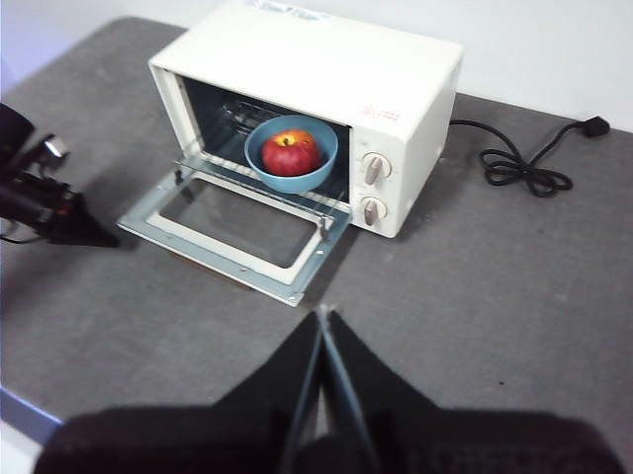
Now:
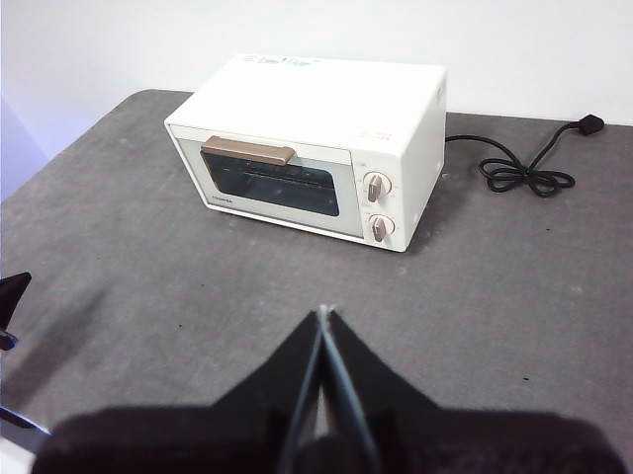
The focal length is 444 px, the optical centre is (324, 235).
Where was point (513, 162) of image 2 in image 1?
[514, 156]
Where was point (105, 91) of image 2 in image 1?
[85, 13]
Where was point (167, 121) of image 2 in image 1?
[152, 62]
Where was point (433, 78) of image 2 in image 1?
[451, 57]
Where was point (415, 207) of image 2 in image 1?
[411, 193]
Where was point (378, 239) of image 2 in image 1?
[368, 222]
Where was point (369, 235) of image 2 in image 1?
[359, 217]
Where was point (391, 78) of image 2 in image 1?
[406, 50]
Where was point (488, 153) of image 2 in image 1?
[489, 143]
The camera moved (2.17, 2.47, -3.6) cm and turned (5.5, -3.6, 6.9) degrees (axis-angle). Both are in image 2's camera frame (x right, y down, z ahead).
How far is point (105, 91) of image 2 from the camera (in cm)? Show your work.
Same point in image 1: (85, 13)
Lens distortion: small
Corrected for the turn = (85, 13) rotated by (-5.5, 3.6, -6.9) degrees = (108, 96)
Disparity in y = 96 - 91 = 5 px, too small to triangulate
Depth ≈ 120.7 cm
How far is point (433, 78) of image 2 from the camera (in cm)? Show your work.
Same point in image 1: (451, 57)
Lens distortion: small
Corrected for the turn = (451, 57) rotated by (-5.5, 3.6, -6.9) degrees = (457, 87)
Disparity in x = 457 - 433 = 24 px
Pixels from centre = 457 - 324 = 133 px
Depth = (focal length · move right - pixels from centre · move ahead) / disparity = (444 · 2.17 - 133 · (-3.6)) / 24 = (963.48 - (-478.8)) / 24 = 1442.28 / 24 = 60.1 cm
